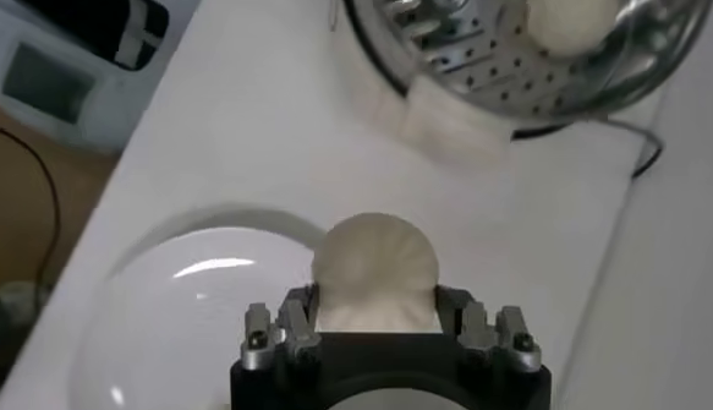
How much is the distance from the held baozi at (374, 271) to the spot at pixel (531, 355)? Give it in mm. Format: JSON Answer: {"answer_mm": 99}
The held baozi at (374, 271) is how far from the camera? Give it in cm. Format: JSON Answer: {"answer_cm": 22.9}
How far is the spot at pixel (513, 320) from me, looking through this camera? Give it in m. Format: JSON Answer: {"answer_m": 0.171}
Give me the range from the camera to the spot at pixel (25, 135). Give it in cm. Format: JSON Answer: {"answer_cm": 108.8}
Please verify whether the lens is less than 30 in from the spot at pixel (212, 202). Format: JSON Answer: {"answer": true}
